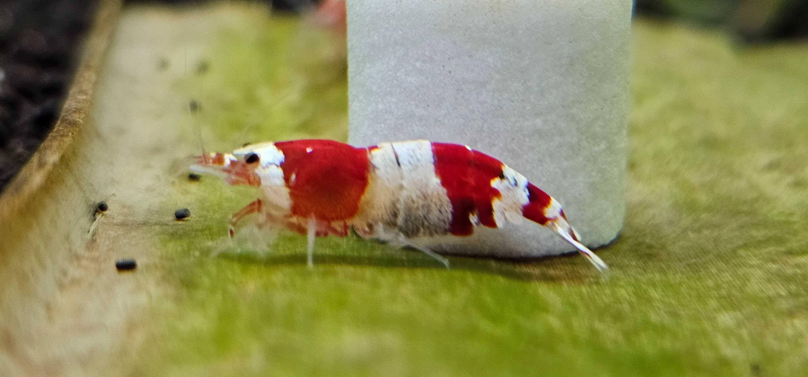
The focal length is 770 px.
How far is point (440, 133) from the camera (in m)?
0.05
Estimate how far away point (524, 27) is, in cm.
4.7
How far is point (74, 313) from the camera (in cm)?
3.7
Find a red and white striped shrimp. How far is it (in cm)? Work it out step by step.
Pixel: (385, 191)
Edges: (194, 169), (562, 211)
Size in the image = sqrt((562 - 194)^2 + (211 - 169)^2) = 370 px
Real size: about 2.2 cm
Depth = focal length * real size / size in the image = 770 * 2.2 / 370 = 4.6 cm
